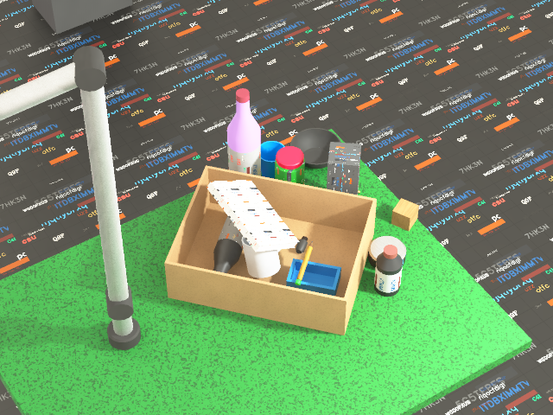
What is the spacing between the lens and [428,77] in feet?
15.521

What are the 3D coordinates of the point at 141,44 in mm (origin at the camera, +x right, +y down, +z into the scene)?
(-502, -605, 4854)

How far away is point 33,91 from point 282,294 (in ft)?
2.575

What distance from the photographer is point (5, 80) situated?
185.89 inches

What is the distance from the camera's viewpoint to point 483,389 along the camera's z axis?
382.6cm

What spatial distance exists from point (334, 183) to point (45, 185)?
1693mm

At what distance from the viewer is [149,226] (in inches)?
119.28

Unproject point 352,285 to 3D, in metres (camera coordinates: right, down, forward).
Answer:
(0.161, 0.166, 2.778)

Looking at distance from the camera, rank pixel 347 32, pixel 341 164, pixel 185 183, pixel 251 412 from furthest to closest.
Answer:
1. pixel 347 32
2. pixel 185 183
3. pixel 341 164
4. pixel 251 412

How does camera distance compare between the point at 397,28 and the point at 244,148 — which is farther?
the point at 397,28

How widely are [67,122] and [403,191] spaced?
1199 mm

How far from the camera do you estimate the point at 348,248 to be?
298.1cm

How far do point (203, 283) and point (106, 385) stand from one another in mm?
299

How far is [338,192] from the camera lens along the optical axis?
2939 millimetres

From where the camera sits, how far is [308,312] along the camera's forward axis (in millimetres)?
2795

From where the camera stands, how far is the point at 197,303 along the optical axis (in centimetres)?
287.8

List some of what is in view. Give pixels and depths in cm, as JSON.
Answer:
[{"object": "bowl", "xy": [314, 146], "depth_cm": 319.5}, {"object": "marker", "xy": [304, 264], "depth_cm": 288.1}]

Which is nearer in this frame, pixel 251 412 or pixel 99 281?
pixel 251 412
